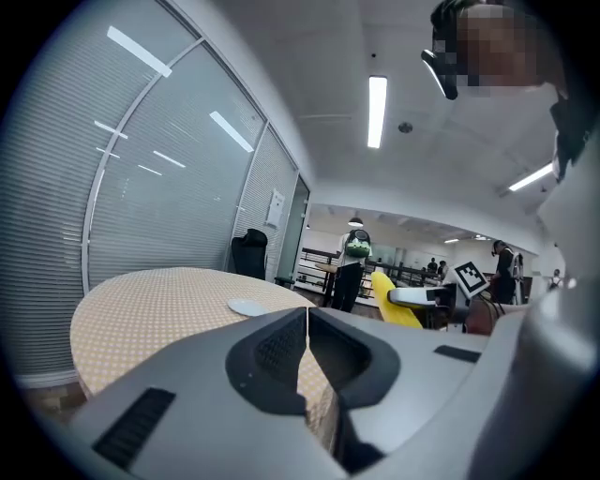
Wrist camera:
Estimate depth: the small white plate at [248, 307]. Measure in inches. 20.9
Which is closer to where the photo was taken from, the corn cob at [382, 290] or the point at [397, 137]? corn cob at [382, 290]
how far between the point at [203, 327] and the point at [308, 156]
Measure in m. 3.074
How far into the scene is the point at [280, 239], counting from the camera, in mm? 2226
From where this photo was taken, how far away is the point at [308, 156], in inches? 104.5
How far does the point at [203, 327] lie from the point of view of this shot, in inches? 13.2
